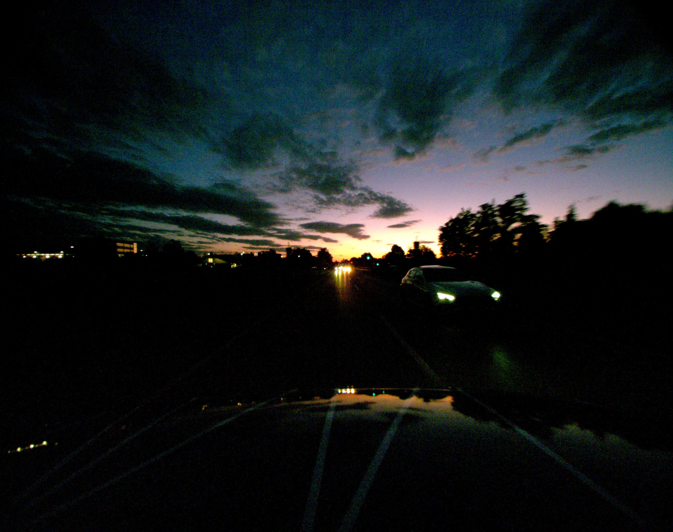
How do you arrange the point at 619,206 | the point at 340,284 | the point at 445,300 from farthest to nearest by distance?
the point at 619,206 > the point at 340,284 > the point at 445,300

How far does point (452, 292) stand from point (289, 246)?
15.7m

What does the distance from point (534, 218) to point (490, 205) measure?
5.74 metres

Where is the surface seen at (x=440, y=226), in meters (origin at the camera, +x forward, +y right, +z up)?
(42.31, 18.39, 7.48)

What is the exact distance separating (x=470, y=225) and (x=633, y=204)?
54.7ft

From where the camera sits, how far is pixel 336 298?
39.9ft

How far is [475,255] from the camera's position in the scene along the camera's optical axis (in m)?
39.1

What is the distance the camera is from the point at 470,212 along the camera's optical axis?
1523 inches

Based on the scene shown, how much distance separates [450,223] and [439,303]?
120ft

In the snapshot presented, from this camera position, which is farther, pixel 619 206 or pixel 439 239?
pixel 439 239

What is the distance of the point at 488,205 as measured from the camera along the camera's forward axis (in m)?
31.9

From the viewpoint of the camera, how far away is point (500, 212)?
2948 centimetres

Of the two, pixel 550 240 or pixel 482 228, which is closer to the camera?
pixel 550 240

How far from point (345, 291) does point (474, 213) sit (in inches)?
1284

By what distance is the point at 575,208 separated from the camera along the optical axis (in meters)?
29.1

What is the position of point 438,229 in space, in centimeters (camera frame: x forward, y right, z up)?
(4321, 1845, 720)

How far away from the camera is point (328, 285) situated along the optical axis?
19741mm

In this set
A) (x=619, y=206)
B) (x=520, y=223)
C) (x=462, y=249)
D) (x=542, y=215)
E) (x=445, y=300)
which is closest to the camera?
(x=445, y=300)

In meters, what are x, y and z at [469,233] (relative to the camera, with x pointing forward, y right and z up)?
(39.03, 21.71, 5.84)

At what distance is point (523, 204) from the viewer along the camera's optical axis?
97.5 feet

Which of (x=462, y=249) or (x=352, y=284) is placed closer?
(x=352, y=284)

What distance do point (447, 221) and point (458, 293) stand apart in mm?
37990

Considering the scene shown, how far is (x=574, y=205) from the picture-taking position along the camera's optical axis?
2897 cm
